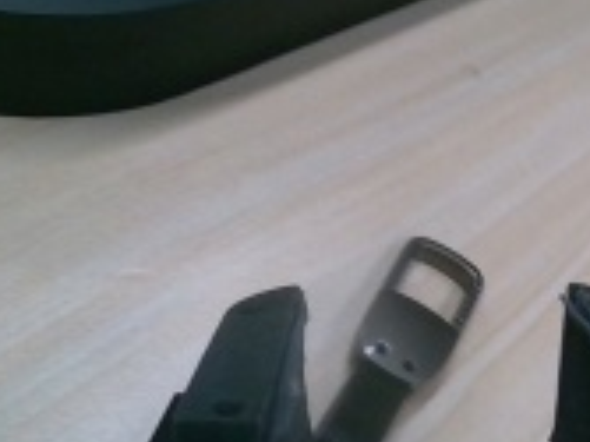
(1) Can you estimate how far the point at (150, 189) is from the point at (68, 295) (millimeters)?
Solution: 33 mm.
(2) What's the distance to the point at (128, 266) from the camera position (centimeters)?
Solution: 16.7 cm.
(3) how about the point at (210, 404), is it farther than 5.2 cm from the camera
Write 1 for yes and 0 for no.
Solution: 1
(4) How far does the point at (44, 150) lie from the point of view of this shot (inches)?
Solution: 7.1 in.
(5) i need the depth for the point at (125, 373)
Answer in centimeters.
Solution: 15.2 cm.
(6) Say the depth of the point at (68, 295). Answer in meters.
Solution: 0.160 m.
